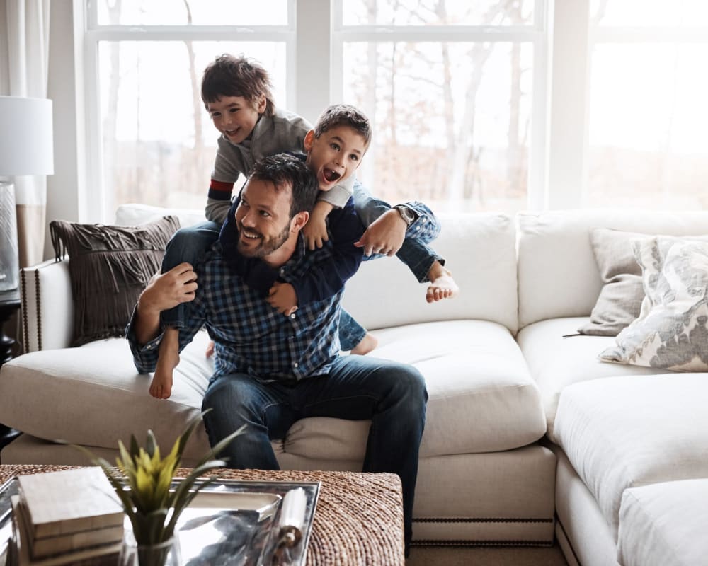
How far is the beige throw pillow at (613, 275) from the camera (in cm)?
256.4
